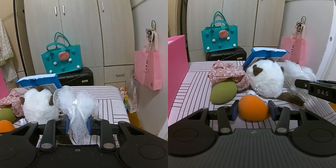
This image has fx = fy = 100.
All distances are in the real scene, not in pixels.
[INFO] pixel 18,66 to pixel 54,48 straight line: 21.6 in
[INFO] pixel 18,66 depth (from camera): 42.6 in
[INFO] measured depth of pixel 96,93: 11.6 in
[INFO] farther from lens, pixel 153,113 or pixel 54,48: pixel 54,48
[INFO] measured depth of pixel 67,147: 2.1 in
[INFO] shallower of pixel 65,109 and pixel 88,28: pixel 65,109
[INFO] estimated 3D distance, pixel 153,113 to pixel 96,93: 28.4 in
